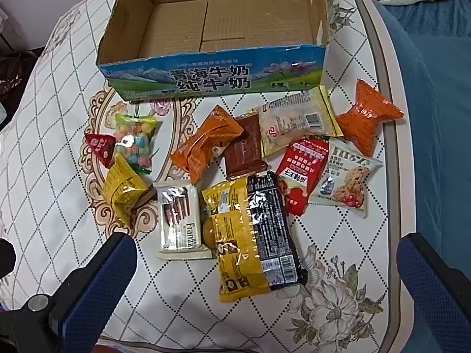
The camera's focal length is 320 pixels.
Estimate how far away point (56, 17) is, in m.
1.541
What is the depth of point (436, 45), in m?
0.936
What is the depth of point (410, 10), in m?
1.024
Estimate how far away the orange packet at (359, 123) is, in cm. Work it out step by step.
Physical size ≈ 8.3 cm
Opposite edges: (347, 139), (382, 95)
Size in pixels = sqrt((382 - 347)^2 + (139 - 95)^2) = 56 px
Depth = focal length * physical size / size in pixels = 320 * 8.3 / 56 = 47.4 cm
